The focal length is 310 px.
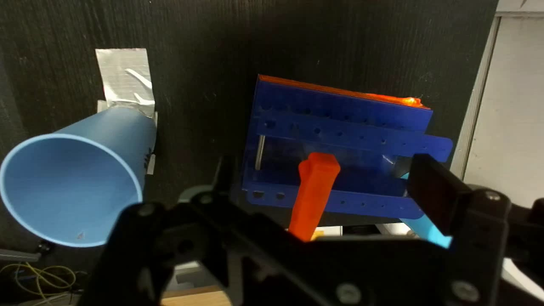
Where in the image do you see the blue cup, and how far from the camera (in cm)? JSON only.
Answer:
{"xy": [129, 131], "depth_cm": 25.9}

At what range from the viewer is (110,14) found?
29.1 cm

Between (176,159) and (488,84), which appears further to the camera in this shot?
(488,84)

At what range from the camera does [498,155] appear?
135.4 cm

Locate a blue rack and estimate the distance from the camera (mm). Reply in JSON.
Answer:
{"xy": [361, 138], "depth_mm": 273}

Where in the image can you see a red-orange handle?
[312,199]

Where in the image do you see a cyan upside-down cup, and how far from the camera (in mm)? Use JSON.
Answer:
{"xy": [71, 190], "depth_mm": 266}

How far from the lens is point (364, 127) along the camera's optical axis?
0.271 meters

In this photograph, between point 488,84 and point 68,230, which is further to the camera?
point 488,84

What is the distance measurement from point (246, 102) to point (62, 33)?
184 millimetres

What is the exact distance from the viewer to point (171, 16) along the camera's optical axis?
0.297m

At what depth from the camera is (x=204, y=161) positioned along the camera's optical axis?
36.0cm

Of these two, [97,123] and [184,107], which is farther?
[184,107]

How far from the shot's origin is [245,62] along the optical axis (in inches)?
12.64

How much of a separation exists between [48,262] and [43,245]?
124 millimetres

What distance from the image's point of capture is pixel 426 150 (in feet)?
0.952

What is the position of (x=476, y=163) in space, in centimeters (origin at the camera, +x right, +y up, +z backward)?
(93.6, -6.5, -144.0)

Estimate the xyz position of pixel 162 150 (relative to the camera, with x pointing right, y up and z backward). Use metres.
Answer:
(-0.127, -0.001, -0.350)

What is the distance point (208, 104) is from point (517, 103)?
4.596 ft

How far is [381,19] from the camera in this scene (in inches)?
12.55

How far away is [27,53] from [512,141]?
62.42 inches
